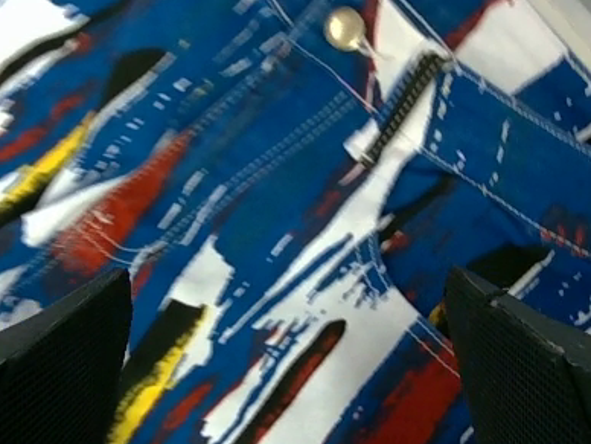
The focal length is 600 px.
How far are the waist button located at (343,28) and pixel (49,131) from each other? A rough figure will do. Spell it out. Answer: One hundred forty-nine millimetres
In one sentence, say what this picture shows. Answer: A garment with a blue, white, red, black and yellow brushstroke-like pattern, a round metallic button and stitched seams lies spread out below two dark gripper fingers.
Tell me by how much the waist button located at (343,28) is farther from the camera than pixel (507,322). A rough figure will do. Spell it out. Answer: One hundred forty-three millimetres
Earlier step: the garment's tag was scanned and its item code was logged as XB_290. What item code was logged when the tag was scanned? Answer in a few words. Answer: XB_290
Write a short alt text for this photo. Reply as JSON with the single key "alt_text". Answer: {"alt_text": "Close-up of a colorful patterned garment with stitched seams, seen between two dark gripper fingers"}
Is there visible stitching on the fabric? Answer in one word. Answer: Yes
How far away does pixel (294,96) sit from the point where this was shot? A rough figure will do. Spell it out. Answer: Two hundred sixty-one millimetres
